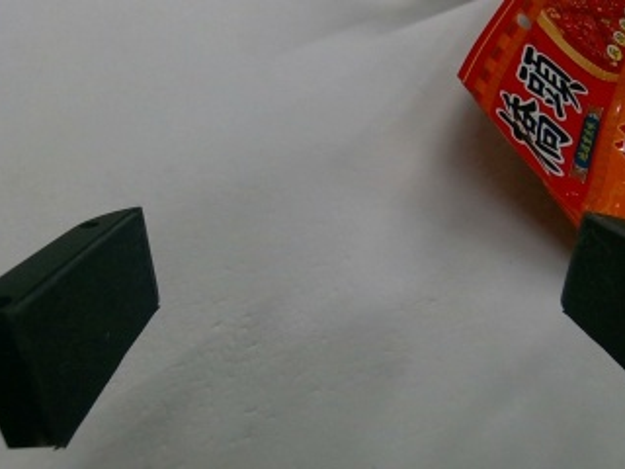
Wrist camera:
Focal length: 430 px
Say how far pixel (47, 85) is from the point at (588, 100). Spell it out. Answer: Two hundred thirty millimetres.
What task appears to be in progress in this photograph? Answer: Possibly reaching to grasp an item
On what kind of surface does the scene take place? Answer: A plain, whitish surface
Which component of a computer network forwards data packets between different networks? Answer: A router
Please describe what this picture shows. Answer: Two dark gripper fingers are seen at the left and right edges above a pale surface, with a red and orange packet bearing large East Asian characters partly visible at the upper right.
